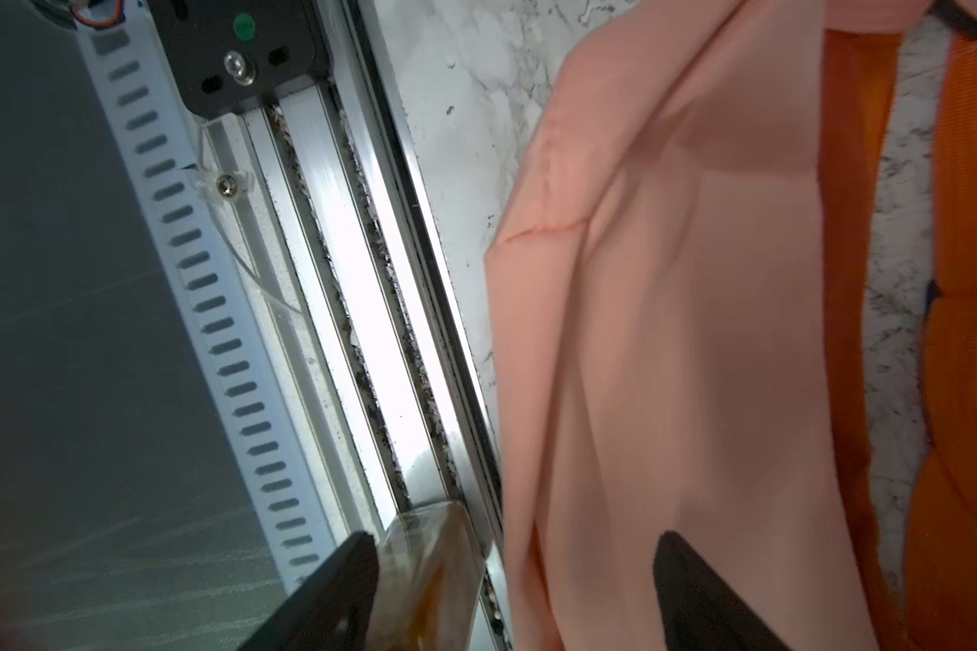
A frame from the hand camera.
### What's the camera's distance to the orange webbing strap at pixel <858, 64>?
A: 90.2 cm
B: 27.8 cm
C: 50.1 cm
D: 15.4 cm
D

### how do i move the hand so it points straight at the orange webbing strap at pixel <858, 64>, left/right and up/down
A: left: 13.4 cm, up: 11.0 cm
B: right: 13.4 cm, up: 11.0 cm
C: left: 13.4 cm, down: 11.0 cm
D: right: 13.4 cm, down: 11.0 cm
B

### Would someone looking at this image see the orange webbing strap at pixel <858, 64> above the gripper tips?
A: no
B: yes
B

